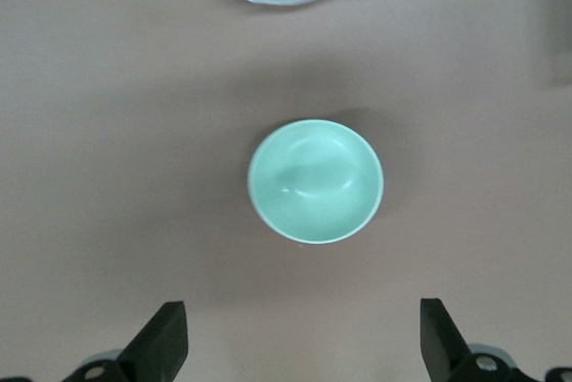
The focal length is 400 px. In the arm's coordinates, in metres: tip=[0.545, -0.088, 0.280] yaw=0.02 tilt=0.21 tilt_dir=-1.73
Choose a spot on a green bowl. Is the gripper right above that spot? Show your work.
Green bowl: at (314, 175)
Spot straight below the gripper: (326, 138)
Error right in the image ≈ -0.014 m
Error up in the image ≈ -0.045 m
Image right, in the arm's axes = (cos(yaw), sin(yaw)) = (cos(0.02), sin(0.02)) = (1.000, 0.020)
Image up, in the arm's axes = (-sin(yaw), cos(yaw)) = (-0.020, 1.000)
Move = error right × image right + error up × image up = -0.014 × (1.000, 0.020) + (-0.045) × (-0.020, 1.000) = (-0.013, -0.045) m
Target = tip + move = (0.545, -0.088) + (-0.013, -0.045) = (0.532, -0.133) m
Distance to move = √((-0.013)² + (-0.045)²) = 0.047 m
Lined up (within 0.02 m)? 0.047 ≥ 0.02, so no
